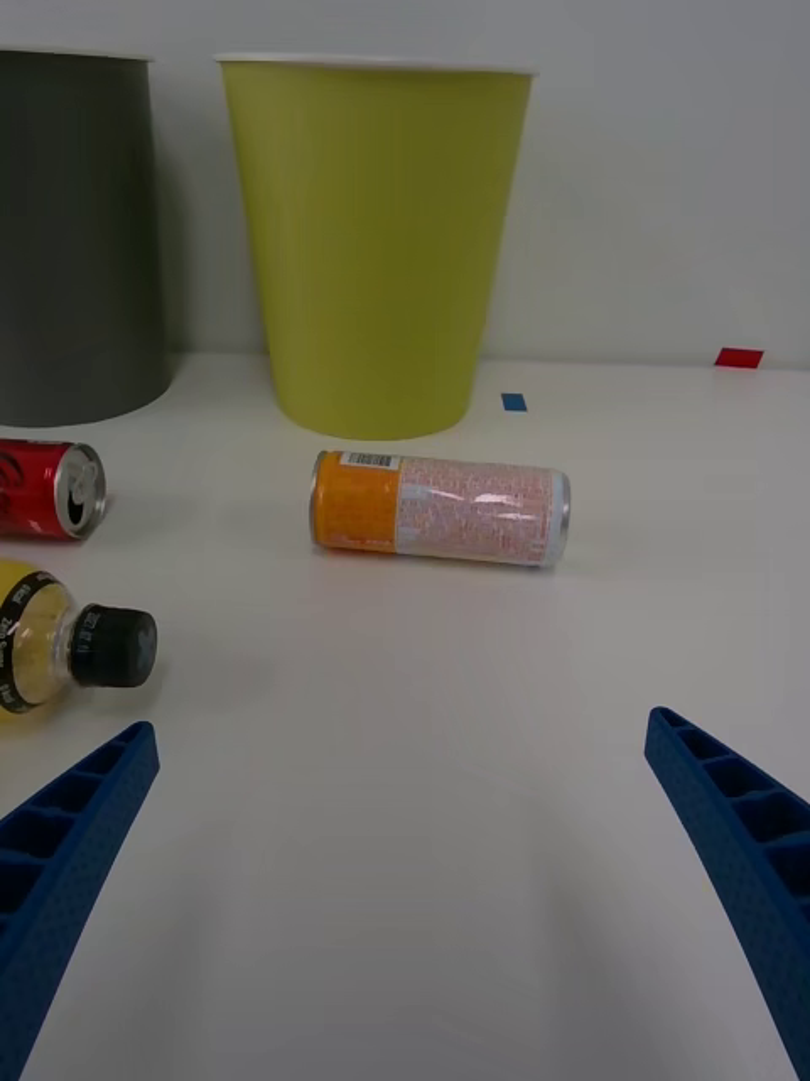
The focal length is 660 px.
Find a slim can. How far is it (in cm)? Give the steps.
Pixel: (437, 505)
Opposite edges: (311, 498), (568, 520)
Apparent size = sqrt((568 - 311)^2 + (520 - 498)^2) = 258 px
Physical size ≈ 13.1 cm
Depth = focal length * physical size / apparent size = 660 * 13.1 / 258 = 33.5 cm
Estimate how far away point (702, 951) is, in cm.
20.4
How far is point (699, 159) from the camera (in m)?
0.54
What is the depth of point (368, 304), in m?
0.42
